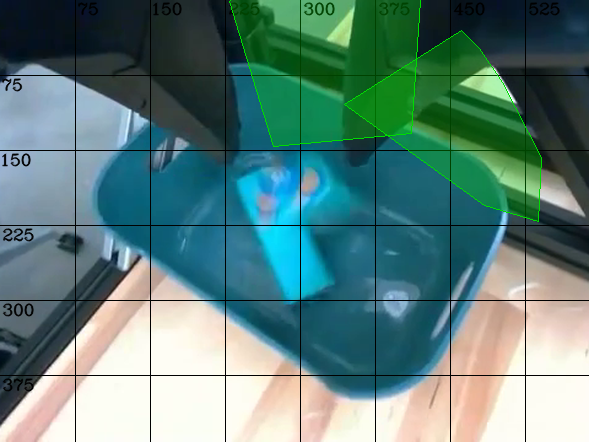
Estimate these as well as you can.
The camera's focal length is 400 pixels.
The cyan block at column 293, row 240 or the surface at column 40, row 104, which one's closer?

Of the surface at column 40, row 104 and the cyan block at column 293, row 240, the one in front from the camera's view is the cyan block at column 293, row 240.

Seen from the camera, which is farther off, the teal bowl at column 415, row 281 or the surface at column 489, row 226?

Of the teal bowl at column 415, row 281 and the surface at column 489, row 226, the more remote from the camera is the teal bowl at column 415, row 281.

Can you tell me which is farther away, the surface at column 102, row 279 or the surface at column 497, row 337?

Comparing the surface at column 497, row 337 and the surface at column 102, row 279, the more distant object is the surface at column 102, row 279.

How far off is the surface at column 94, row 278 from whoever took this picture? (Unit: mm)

Measured from the camera, the surface at column 94, row 278 is 223 mm away.

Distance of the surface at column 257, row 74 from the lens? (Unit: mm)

The distance from the camera to the surface at column 257, row 74 is 195 mm.

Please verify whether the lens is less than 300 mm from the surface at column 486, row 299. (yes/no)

yes

